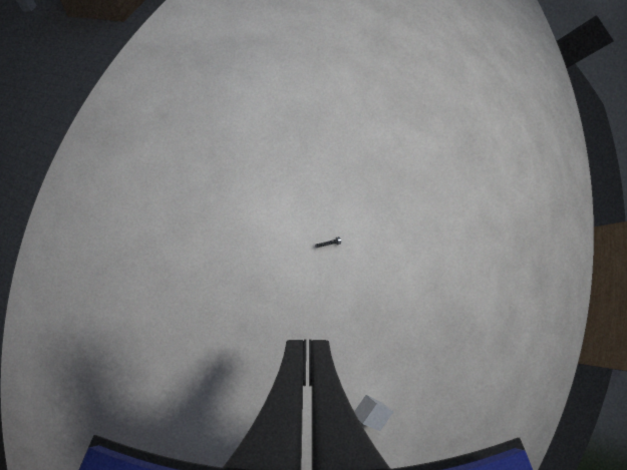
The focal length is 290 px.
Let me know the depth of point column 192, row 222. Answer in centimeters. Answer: 17.9 centimeters.
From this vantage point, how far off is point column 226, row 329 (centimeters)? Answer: 17.6 centimeters.
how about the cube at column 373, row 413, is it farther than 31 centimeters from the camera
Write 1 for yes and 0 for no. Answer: 0
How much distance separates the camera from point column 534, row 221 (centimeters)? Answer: 28.1 centimeters.
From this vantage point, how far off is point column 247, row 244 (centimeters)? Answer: 18.7 centimeters.
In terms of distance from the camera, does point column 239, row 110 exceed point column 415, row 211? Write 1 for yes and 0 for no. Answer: 0
